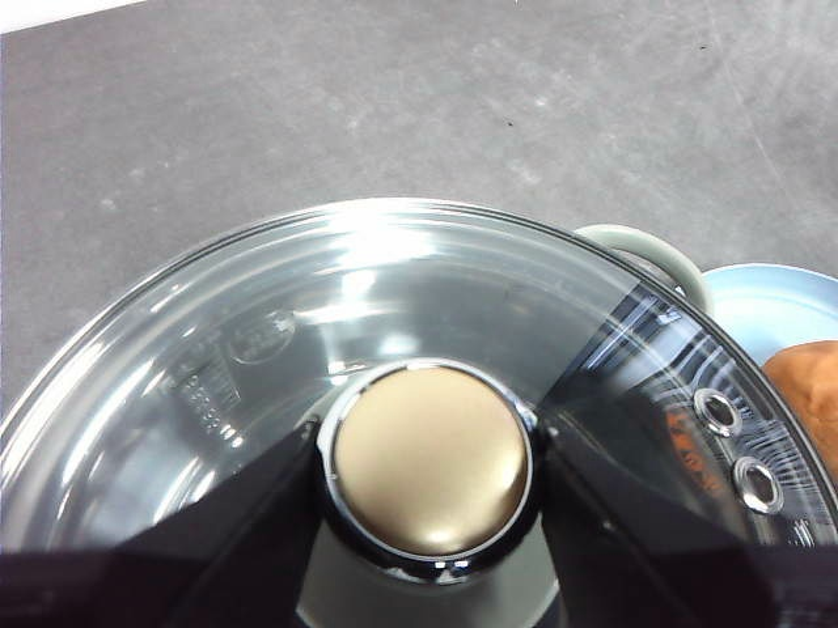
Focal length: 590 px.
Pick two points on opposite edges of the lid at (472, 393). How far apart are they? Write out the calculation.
Physical size ≈ 23.2 cm
Edges: (50, 363), (792, 416)
Size in pixels = √((792 - 50)² + (416 - 363)²) = 744 px
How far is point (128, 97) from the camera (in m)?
0.458
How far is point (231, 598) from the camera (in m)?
0.080
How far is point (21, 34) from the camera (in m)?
0.493
